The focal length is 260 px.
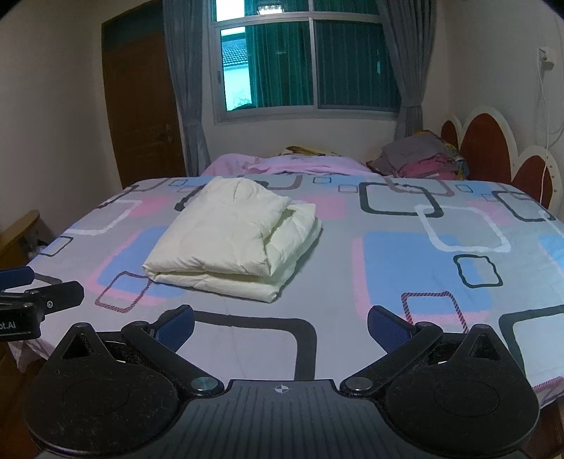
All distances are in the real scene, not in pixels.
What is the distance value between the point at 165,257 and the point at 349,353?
33.8 centimetres

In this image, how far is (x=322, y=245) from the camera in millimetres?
552

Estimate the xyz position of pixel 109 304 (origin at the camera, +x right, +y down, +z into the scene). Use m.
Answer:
(-0.327, 0.110, 0.404)

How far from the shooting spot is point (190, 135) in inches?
77.99

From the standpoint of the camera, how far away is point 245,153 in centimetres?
215.5

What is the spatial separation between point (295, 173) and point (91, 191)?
2143 millimetres

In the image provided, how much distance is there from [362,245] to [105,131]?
272.7 cm

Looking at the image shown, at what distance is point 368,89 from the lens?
1841mm

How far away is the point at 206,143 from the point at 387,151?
151.5 centimetres

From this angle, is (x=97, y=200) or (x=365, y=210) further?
(x=97, y=200)

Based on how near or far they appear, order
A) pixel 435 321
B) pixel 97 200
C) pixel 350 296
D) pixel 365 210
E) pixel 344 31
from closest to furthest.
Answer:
1. pixel 435 321
2. pixel 350 296
3. pixel 365 210
4. pixel 344 31
5. pixel 97 200

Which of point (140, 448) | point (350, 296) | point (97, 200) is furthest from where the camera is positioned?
point (97, 200)

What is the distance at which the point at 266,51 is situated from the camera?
1.751m

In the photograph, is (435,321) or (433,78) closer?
(435,321)

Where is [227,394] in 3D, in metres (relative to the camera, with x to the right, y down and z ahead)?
(-0.013, 0.035, 0.054)

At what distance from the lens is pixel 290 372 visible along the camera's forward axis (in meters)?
0.304

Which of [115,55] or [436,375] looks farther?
[115,55]

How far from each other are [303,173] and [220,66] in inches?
61.36

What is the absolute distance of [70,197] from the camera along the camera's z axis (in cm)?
175.6

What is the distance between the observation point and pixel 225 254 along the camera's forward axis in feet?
1.319

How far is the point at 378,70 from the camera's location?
1.742 m

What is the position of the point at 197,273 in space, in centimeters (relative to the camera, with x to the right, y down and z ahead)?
(-14.5, 4.7, 42.6)

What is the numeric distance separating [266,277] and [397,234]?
1.121ft
